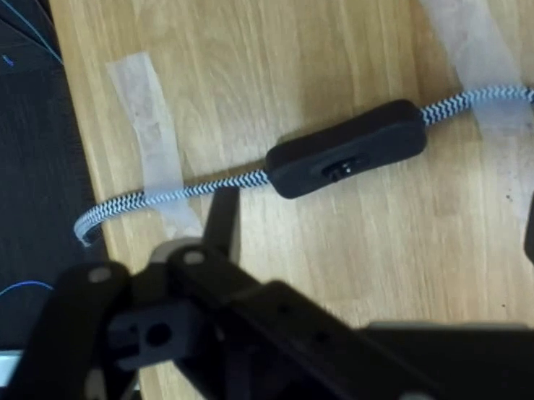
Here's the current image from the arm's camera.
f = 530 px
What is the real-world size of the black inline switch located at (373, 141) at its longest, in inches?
2.2 inches
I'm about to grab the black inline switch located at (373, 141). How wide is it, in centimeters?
1.9 centimeters
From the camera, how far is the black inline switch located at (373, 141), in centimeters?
17.9 centimeters
